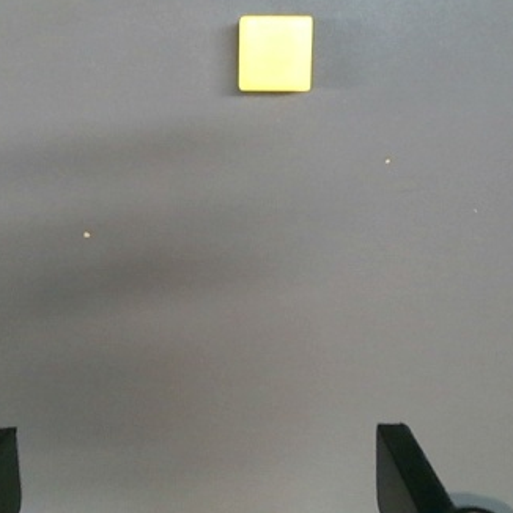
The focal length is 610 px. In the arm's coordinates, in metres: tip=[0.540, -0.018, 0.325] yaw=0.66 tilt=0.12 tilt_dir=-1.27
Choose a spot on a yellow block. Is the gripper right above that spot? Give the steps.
Yellow block: pixel (274, 43)
Where the gripper would land: (238, 195)
Error right in the image ≈ 0.028 m
Error up in the image ≈ 0.114 m
Image right, in the arm's axes = (cos(yaw), sin(yaw)) = (cos(0.66), sin(0.66)) = (0.790, 0.613)
Image up, in the arm's axes = (-sin(yaw), cos(yaw)) = (-0.613, 0.790)
Move = error right × image right + error up × image up = 0.028 × (0.790, 0.613) + 0.114 × (-0.613, 0.790) = (-0.048, 0.107) m
Goal = tip + move = (0.540, -0.018) + (-0.048, 0.107) = (0.492, 0.089) m
Length of the move = √((-0.048)² + 0.107²) = 0.117 m
Lined up (within 0.02 m)? 0.117 ≥ 0.02, so no
